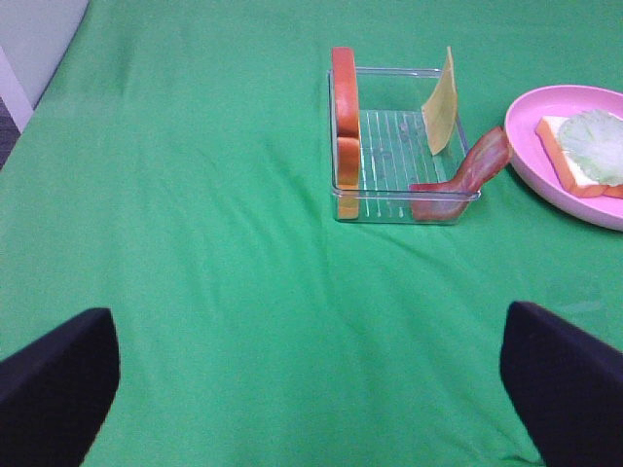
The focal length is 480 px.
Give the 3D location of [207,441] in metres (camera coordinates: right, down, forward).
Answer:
(-0.069, 0.155, 0.328)

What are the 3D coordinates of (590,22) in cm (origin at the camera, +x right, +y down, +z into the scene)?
(42.0, -28.3, 72.4)

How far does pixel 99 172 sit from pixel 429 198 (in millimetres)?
324

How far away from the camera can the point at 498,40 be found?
68.3 centimetres

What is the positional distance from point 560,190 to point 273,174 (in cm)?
27.6

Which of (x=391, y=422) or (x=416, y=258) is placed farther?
(x=416, y=258)

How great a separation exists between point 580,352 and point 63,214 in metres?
0.45

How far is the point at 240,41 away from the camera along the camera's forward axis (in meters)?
0.66

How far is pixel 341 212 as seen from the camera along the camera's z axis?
0.45 m

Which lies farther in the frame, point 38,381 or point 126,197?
point 126,197

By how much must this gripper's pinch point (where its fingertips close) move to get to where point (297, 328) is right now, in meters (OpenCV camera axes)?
(-0.010, 0.061, 0.264)

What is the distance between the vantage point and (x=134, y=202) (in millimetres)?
462

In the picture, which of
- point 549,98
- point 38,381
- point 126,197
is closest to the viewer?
point 38,381

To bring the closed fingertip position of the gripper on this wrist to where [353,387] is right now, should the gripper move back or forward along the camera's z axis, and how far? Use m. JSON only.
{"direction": "forward", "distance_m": 0.235}

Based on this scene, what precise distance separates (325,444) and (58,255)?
27.3 centimetres

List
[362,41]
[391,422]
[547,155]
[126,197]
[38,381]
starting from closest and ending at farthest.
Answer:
1. [38,381]
2. [391,422]
3. [126,197]
4. [547,155]
5. [362,41]

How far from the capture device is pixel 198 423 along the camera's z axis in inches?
13.21

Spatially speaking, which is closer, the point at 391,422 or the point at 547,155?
the point at 391,422

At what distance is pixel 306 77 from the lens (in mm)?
607

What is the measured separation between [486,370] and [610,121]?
327mm

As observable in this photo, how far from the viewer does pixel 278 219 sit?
0.46 metres

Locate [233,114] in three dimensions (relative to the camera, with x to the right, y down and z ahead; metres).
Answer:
(-0.088, -0.113, 0.555)

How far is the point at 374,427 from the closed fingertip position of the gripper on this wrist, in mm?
252

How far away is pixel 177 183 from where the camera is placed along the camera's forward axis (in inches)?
18.95

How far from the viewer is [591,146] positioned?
1.610 feet

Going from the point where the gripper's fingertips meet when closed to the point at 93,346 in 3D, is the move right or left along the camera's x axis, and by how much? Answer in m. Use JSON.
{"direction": "left", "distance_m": 0.047}

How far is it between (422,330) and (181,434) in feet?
0.64
